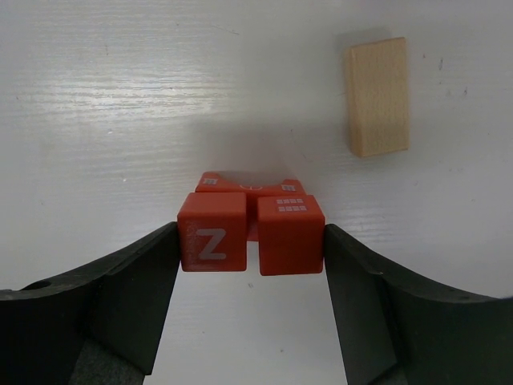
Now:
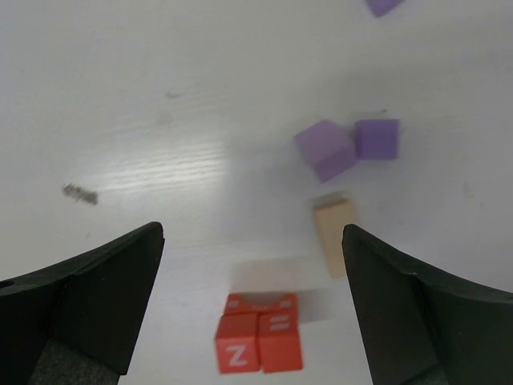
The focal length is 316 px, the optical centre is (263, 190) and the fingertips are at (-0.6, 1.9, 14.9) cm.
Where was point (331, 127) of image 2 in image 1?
out of view
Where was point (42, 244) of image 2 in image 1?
out of view
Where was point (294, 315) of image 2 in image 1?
[309, 200]
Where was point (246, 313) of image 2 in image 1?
[230, 191]
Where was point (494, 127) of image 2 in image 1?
out of view
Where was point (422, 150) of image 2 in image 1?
out of view
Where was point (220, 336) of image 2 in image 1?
[188, 215]
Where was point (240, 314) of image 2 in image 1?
[222, 192]
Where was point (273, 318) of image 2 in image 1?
[280, 199]
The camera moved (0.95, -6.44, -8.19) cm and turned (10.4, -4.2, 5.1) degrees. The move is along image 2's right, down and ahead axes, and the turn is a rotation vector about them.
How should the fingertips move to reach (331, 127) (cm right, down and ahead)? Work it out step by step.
Match in image 1: out of view, so can't triangulate
Estimated depth ≈ 23.6 cm
Right of the camera = (x − centre x) × depth / focal length = (331 − 263) × 23.6 / 316 = 5.1 cm
Down from the camera = (y − centre y) × depth / focal length = (127 − 190) × 23.6 / 316 = -4.7 cm
From the fingertips = (right, down, depth) − fingertips = (5.1, -4.7, 23.6) − (-0.6, 1.9, 14.9) = (5.7, -6.6, 8.7) cm
Between the fingers? no
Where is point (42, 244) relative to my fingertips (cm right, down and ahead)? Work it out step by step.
Match in image 1: out of view, so can't triangulate
Estimated depth ≈ 27.3 cm
Right of the camera ≈ -19.4 cm
Down from the camera ≈ 4.7 cm
From the fingertips = (right, down, depth) − fingertips = (-19.4, 4.7, 27.3) − (-0.6, 1.9, 14.9) = (-18.8, 2.8, 12.4) cm
Between the fingers? no
